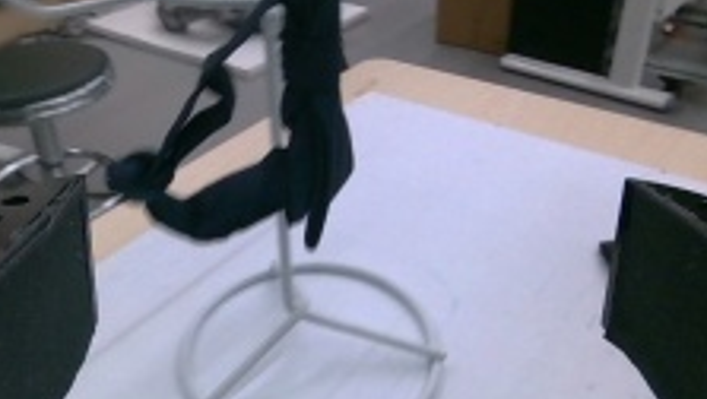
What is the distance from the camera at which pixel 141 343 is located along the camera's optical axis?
1.215 ft

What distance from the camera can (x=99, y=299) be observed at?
401 millimetres

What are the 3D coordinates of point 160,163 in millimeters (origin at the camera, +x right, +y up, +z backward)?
(-64, 12, -222)

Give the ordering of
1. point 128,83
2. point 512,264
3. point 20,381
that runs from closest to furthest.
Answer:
point 20,381
point 512,264
point 128,83

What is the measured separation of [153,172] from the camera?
0.226m

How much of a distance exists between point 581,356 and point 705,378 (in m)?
0.297

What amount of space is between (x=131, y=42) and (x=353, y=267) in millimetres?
2306

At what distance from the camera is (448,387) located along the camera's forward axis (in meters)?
0.350

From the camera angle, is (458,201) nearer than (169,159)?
No

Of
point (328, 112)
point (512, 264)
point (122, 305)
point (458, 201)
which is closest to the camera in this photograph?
point (328, 112)

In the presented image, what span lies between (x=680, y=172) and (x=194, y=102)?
445 millimetres

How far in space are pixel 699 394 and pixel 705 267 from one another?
0.016m

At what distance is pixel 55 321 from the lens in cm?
8.4

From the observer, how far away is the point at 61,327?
0.086 metres

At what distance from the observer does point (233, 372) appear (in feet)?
1.158

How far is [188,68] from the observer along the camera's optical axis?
2.322 metres

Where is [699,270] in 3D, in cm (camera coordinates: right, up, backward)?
(4.1, -0.9, -8.8)

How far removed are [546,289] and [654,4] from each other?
1.723 meters

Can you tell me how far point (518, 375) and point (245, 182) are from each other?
19.5 centimetres

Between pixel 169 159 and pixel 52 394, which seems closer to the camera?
pixel 52 394

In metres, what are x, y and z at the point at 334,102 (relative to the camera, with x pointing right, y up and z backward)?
(-0.006, 0.030, -0.215)

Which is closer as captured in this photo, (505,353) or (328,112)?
(328,112)

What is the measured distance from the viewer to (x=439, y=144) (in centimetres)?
55.3
